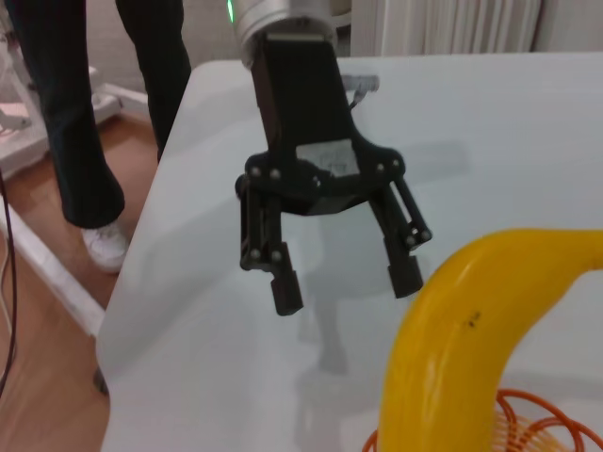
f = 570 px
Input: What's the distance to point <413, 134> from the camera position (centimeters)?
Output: 52.9 centimeters
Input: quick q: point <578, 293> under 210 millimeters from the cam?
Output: no
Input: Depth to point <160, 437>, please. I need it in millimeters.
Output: 316 millimeters
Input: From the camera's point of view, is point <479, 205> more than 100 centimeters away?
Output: no
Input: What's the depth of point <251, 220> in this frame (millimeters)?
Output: 268 millimeters
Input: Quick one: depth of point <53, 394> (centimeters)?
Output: 119.5 centimeters
